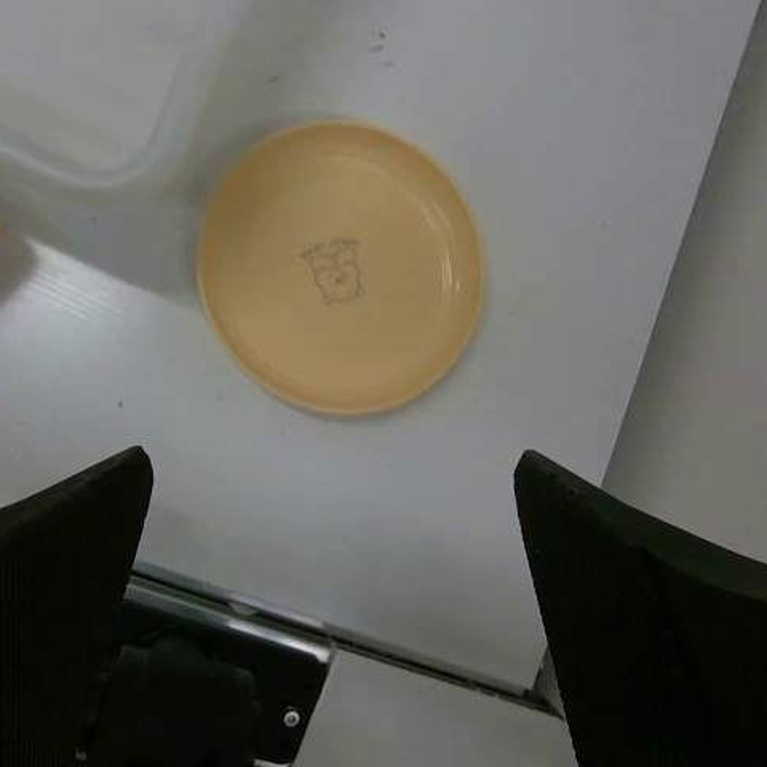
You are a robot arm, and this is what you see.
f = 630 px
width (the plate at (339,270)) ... 19.7 cm
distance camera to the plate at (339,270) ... 43.9 cm
